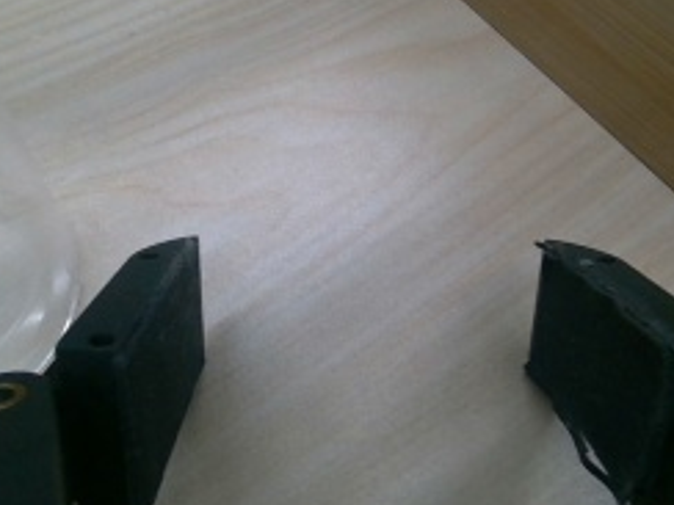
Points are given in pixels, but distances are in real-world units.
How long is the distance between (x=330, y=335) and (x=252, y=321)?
0.048 feet

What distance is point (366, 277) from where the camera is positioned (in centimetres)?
11.6

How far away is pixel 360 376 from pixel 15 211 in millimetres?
77

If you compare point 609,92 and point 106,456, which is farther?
point 609,92

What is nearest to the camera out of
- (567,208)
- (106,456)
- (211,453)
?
(106,456)

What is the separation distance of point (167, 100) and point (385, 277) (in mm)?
65

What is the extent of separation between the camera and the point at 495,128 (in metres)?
0.134

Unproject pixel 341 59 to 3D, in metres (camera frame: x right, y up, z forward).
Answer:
(0.001, 0.046, 0.142)

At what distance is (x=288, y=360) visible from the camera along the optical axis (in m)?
0.108

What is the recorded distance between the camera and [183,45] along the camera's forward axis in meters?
0.144

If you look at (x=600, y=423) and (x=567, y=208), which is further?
(x=567, y=208)

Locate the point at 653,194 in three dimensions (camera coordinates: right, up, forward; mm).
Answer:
(66, 12, 126)

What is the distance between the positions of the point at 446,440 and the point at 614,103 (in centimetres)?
7.9

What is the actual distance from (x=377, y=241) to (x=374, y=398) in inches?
1.24

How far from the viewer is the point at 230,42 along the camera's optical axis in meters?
0.144

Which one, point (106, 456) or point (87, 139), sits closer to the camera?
point (106, 456)

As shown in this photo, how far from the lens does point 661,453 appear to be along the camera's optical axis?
69mm

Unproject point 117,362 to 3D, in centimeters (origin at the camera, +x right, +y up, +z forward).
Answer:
(-2.3, -1.2, 6.2)

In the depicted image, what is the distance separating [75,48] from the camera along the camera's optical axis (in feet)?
0.470

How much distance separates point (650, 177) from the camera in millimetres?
128

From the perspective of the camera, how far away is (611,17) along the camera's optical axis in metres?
0.118

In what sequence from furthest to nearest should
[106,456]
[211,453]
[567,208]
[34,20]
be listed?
[34,20]
[567,208]
[211,453]
[106,456]

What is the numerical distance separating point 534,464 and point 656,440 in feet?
0.113
